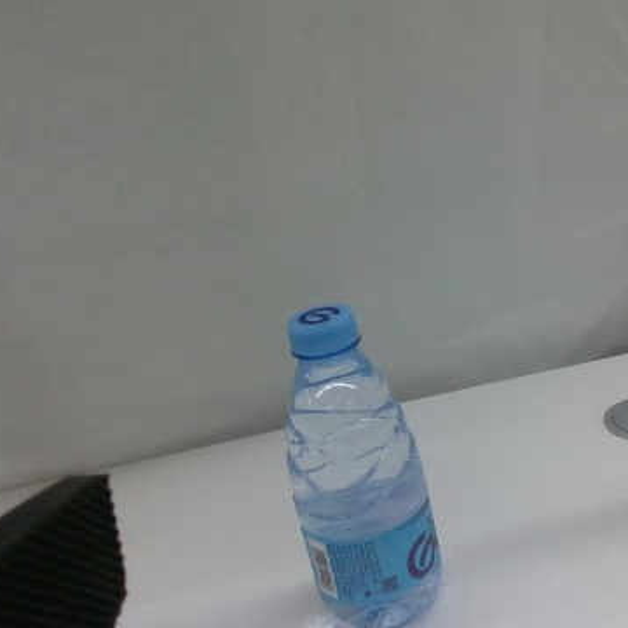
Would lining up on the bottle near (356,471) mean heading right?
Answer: No
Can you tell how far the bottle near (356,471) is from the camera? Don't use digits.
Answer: Fifteen inches
